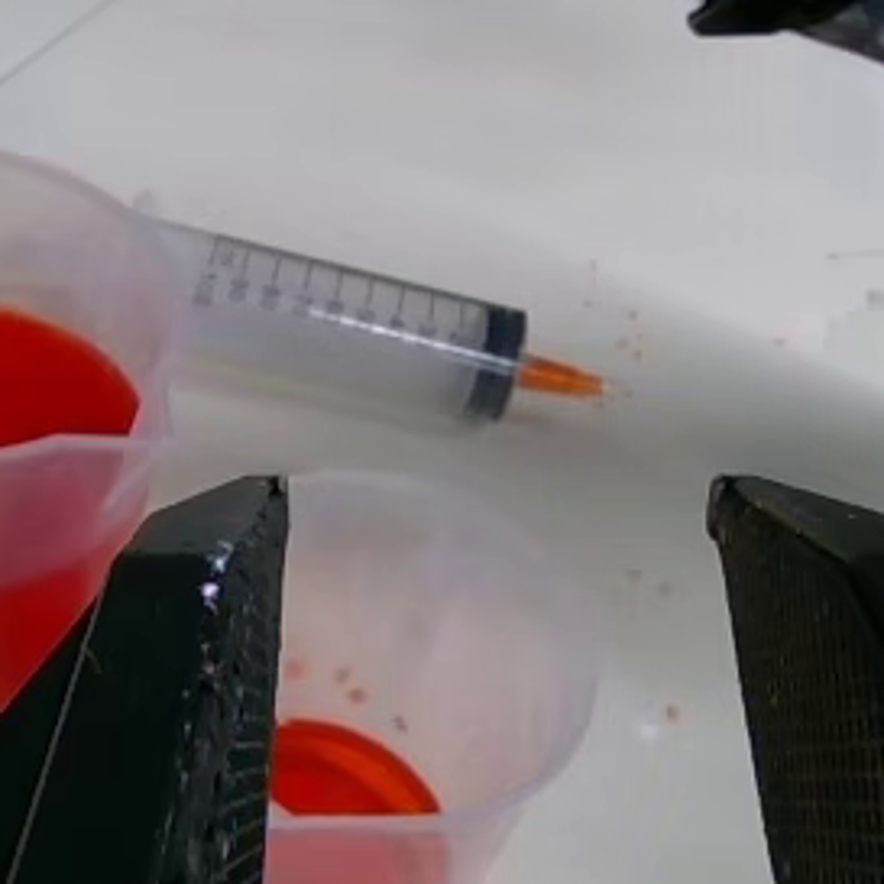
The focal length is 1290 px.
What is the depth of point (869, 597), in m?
0.074
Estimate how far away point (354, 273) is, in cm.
38.4
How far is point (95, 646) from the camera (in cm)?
7.1
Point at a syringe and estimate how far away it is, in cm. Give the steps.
Location: (276, 315)
Edges: (363, 393), (390, 280)
Size in pixels = sqrt((390 - 363)^2 + (393 - 280)^2) = 116 px
Actual size: about 3.6 cm
Depth = focal length * actual size / size in pixels = 1290 * 3.6 / 116 = 40.0 cm
